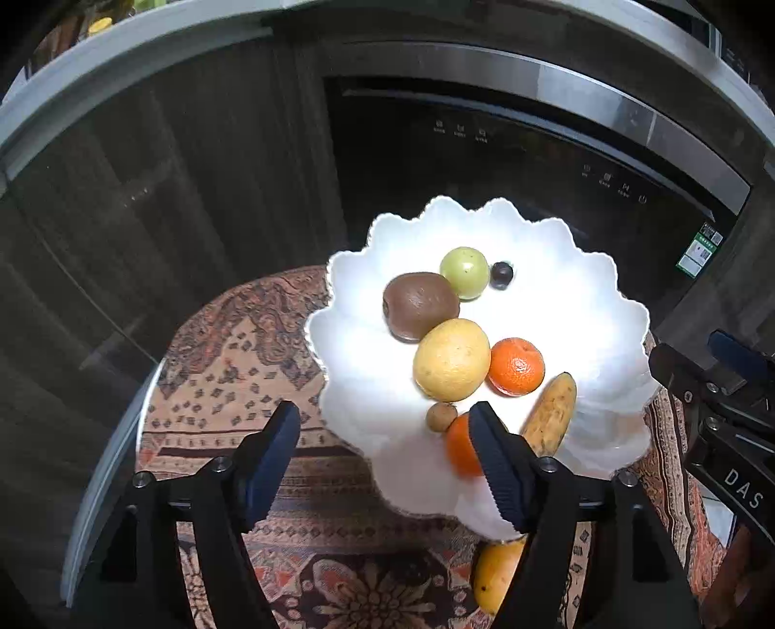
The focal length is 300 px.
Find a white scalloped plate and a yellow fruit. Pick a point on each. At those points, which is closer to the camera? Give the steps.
White scalloped plate: pixel (563, 302), depth ≈ 25.3 cm
Yellow fruit: pixel (450, 366), depth ≈ 19.3 cm
Comparison: 19.3 < 25.3
Closer to the camera: yellow fruit
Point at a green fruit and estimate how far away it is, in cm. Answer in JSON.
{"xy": [464, 267], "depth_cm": 25.0}
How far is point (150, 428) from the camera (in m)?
0.22
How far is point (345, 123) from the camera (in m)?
0.36
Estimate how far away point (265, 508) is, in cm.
6.9
